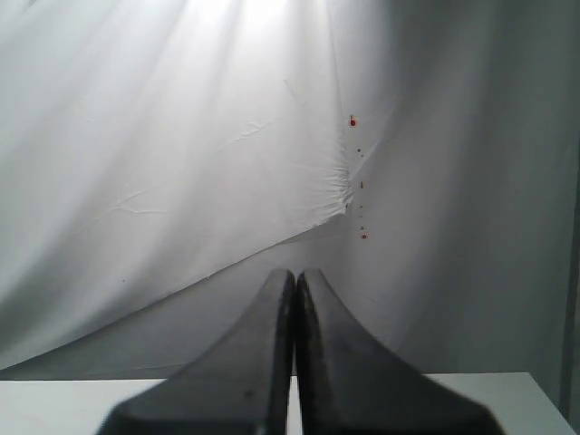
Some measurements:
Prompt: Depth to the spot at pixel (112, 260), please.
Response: The spot at pixel (112, 260) sits about 94.8 cm away.

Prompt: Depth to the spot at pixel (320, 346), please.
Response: The spot at pixel (320, 346) sits about 7.8 cm away.

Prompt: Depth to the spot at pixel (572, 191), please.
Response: The spot at pixel (572, 191) sits about 99.2 cm away.

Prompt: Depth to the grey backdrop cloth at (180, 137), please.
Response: The grey backdrop cloth at (180, 137) sits about 91.1 cm away.

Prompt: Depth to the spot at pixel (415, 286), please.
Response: The spot at pixel (415, 286) sits about 100.6 cm away.

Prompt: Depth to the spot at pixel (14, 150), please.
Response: The spot at pixel (14, 150) sits about 89.1 cm away.

